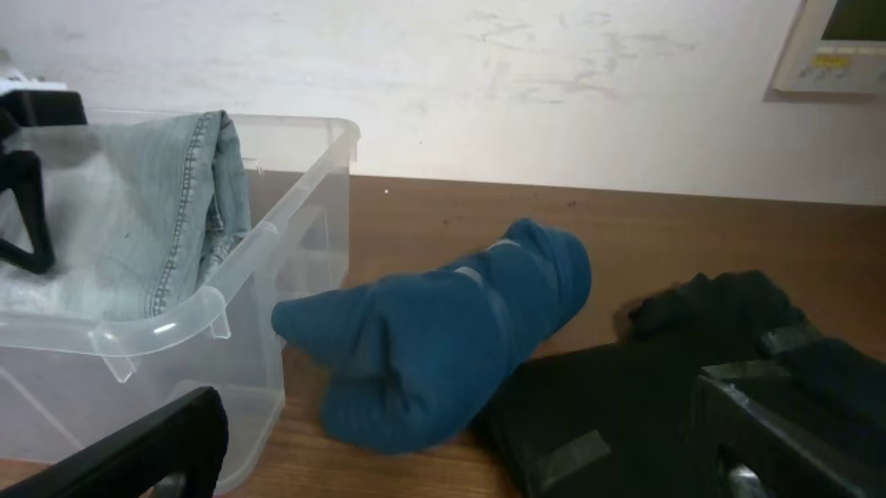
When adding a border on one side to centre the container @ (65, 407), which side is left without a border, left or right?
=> Right
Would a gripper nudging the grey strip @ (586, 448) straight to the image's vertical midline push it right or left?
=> Left
